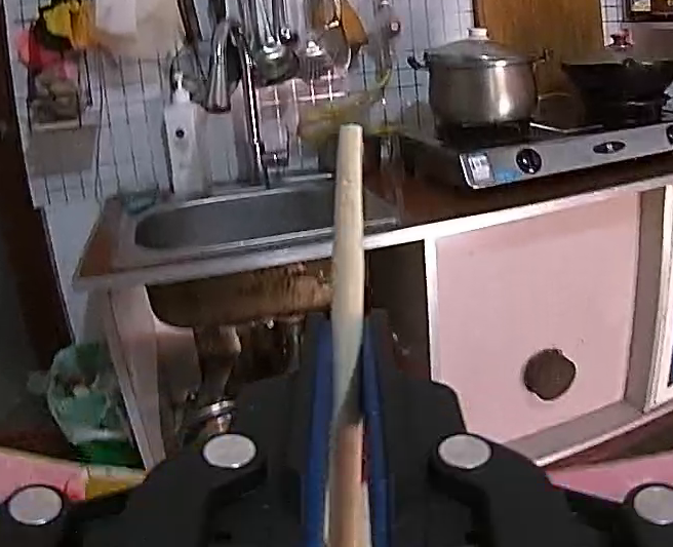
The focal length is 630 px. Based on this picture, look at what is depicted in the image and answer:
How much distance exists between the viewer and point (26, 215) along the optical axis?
58.05 inches

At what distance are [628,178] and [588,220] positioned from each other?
4.89 inches

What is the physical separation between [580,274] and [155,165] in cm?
103.5

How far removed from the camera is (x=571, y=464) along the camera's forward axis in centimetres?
144.1

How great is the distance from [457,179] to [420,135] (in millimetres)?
235

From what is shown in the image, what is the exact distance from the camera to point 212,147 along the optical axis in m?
1.499

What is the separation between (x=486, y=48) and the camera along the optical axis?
4.064 ft

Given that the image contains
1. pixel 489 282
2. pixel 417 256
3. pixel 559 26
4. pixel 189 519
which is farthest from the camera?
pixel 559 26

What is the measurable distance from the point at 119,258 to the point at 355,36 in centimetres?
79.4

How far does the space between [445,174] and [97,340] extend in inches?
37.96

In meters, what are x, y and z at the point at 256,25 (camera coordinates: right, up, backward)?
(-0.187, 0.571, -1.378)

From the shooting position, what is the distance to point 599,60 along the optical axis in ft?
4.441

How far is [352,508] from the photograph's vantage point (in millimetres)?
112

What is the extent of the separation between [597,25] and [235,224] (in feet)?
4.066

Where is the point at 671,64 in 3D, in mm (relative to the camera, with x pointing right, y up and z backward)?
(802, 469, -1292)

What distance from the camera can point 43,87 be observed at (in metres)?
1.226

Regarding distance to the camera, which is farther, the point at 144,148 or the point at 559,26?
the point at 559,26

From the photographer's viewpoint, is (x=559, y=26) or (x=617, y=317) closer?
(x=617, y=317)

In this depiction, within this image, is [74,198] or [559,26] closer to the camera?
[74,198]

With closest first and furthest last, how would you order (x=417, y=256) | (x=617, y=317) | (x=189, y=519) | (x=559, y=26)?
(x=189, y=519)
(x=417, y=256)
(x=617, y=317)
(x=559, y=26)

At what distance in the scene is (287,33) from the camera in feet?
4.638

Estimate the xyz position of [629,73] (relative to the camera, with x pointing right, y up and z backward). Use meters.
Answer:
(0.673, 0.435, -1.280)

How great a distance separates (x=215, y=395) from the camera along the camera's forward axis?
4.820 ft
